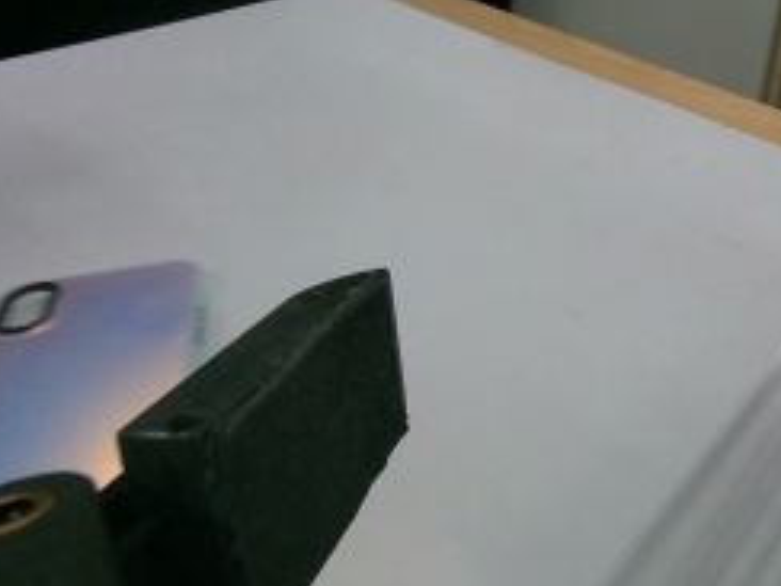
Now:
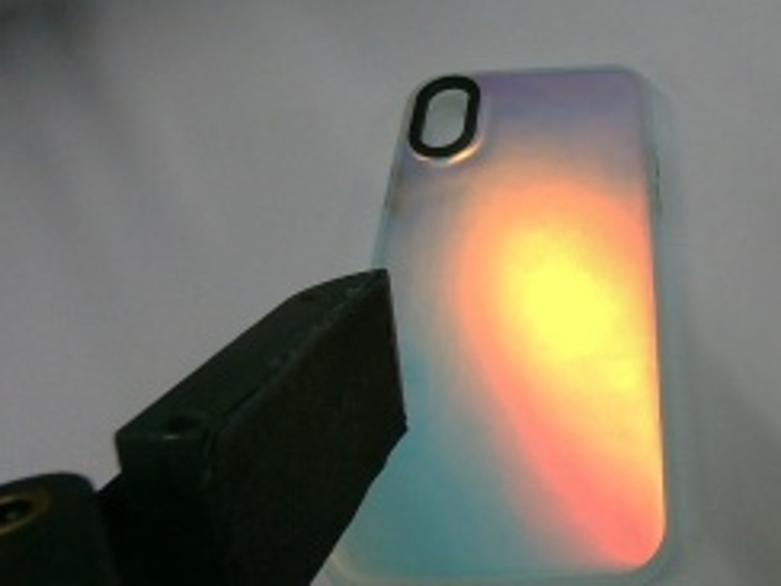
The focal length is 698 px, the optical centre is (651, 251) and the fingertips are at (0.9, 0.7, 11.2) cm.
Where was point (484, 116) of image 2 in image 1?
[63, 304]
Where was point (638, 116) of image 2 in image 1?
[191, 290]
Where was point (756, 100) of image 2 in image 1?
[287, 270]
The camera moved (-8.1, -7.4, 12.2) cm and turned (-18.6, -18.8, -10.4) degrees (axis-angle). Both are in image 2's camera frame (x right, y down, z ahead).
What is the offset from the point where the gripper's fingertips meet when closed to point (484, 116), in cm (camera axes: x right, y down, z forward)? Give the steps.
In image 1: (63, 304)
Lens distortion: small
Without the rotation = (63, 304) rotated by (18.6, 18.8, 10.4) degrees = (381, 9)
Shift in y = 9 − 116 = -107 px
Pixels from centre = 9 − 251 = -242 px
Depth = (focal length × move down − pixels from centre × move ahead) ÷ shift = (698 × (-7.4) − (-242) × 12.2) ÷ (-107) = (-5165.2 − (-2952.4)) ÷ (-107) = -2212.8 ÷ (-107) = 20.7 cm
Right of the camera = (x − centre x) × depth ÷ focal length = (484 − 651) × 20.7 ÷ 698 = -5.0 cm
Down from the camera = (y − centre y) × depth ÷ focal length = (116 − 251) × 20.7 ÷ 698 = -4.0 cm
Offset = (right, down, depth) − fingertips = (-5.0, -4.0, 20.7) − (0.9, 0.7, 11.2) = (-5.9, -4.7, 9.5) cm
Between the fingers? no
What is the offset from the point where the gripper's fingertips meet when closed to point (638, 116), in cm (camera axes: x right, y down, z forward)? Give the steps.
In image 1: (191, 290)
Lens distortion: small
Without the rotation = (191, 290) rotated by (18.6, 18.8, 10.4) degrees = (476, 11)
Shift in x = 476 − 638 = -162 px
Pixels from centre = 476 − 651 = -175 px
Depth = (focal length × move right − pixels from centre × move ahead) ÷ shift = (698 × (-8.1) − (-175) × 12.2) ÷ (-162) = (-5653.8 − (-2135)) ÷ (-162) = -3518.8 ÷ (-162) = 21.7 cm
Right of the camera = (x − centre x) × depth ÷ focal length = (638 − 651) × 21.7 ÷ 698 = -0.4 cm
Down from the camera = (y − centre y) × depth ÷ focal length = (116 − 251) × 21.7 ÷ 698 = -4.2 cm
Offset = (right, down, depth) − fingertips = (-0.4, -4.2, 21.7) − (0.9, 0.7, 11.2) = (-1.3, -4.9, 10.5) cm
Between the fingers? no
